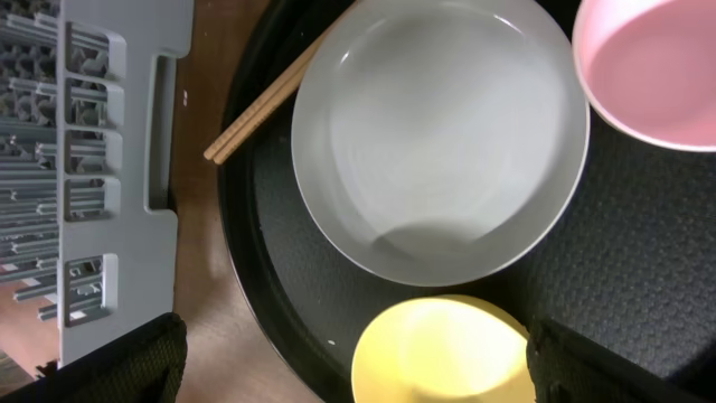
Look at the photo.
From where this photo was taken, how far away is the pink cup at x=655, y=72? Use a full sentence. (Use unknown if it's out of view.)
The pink cup at x=655, y=72 appears at a camera distance of 17.8 cm.
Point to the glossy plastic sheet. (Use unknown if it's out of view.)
unknown
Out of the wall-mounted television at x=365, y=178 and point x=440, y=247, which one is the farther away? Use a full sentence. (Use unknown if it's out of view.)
unknown
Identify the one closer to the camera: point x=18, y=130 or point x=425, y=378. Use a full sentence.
Between point x=18, y=130 and point x=425, y=378, the one that comes first in depth is point x=425, y=378.
